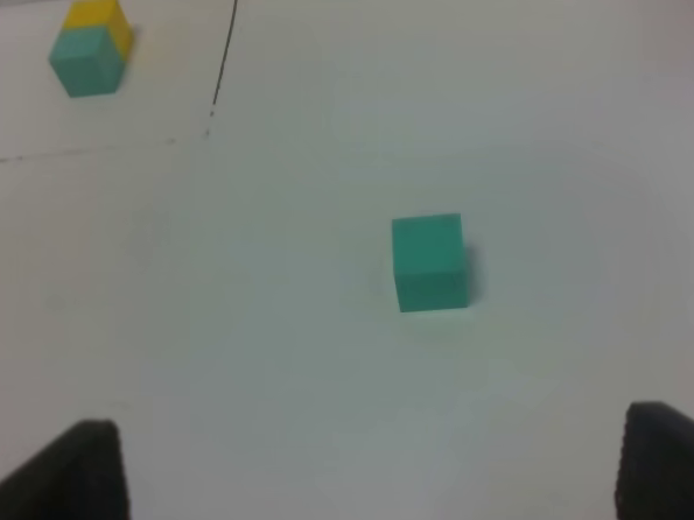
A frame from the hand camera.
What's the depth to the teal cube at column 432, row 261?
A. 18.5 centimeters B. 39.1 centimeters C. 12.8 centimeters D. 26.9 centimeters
B. 39.1 centimeters
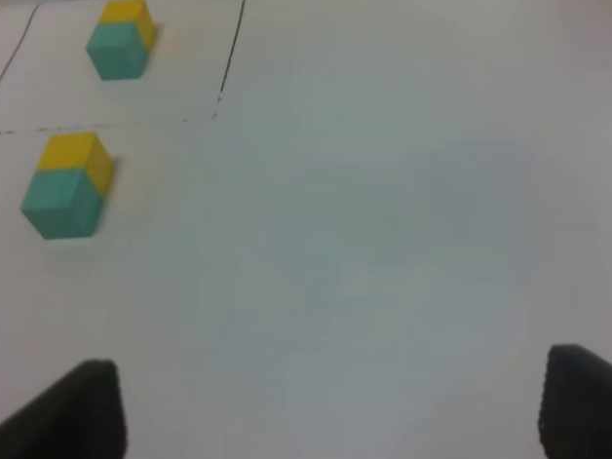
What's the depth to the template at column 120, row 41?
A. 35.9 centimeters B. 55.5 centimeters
B. 55.5 centimeters
